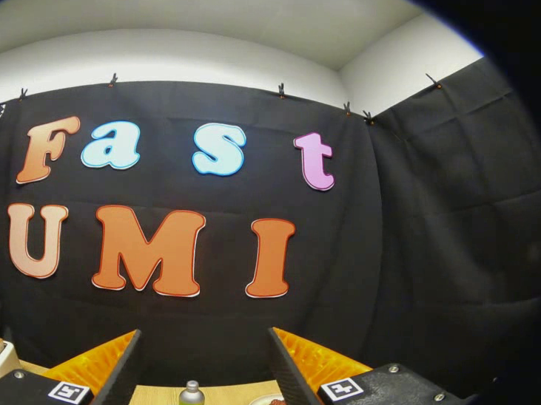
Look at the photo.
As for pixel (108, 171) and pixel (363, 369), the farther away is pixel (108, 171).
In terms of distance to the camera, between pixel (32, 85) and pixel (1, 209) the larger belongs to pixel (32, 85).
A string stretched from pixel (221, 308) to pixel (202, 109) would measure 0.87 meters.
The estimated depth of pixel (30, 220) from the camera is 0.54 meters.
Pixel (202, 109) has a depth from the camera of 0.91 meters.
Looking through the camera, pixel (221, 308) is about 0.70 meters away.
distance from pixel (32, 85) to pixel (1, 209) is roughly 1.13 meters
